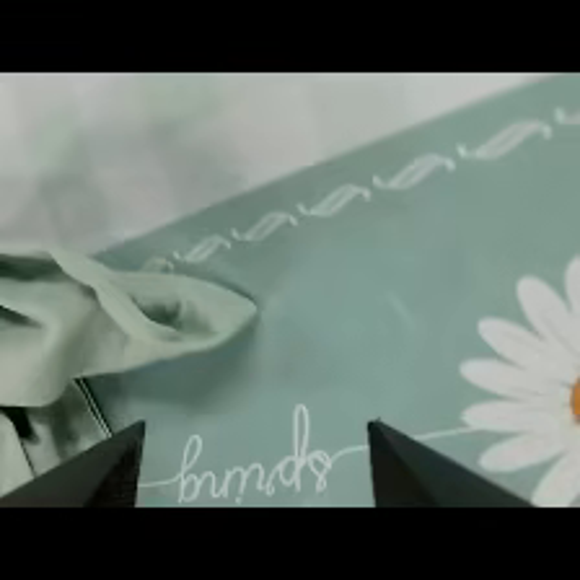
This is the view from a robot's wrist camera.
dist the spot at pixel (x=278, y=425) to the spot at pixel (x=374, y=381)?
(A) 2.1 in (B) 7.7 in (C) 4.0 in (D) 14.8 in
(A)
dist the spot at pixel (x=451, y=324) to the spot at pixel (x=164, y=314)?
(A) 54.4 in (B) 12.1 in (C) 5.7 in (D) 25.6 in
(C)
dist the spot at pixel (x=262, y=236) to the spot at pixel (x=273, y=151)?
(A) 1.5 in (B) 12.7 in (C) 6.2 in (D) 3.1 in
(A)
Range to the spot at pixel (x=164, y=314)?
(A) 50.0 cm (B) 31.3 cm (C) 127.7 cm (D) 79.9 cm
(B)
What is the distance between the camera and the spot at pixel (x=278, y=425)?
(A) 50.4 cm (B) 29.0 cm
(B)
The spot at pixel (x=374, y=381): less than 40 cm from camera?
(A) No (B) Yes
(B)
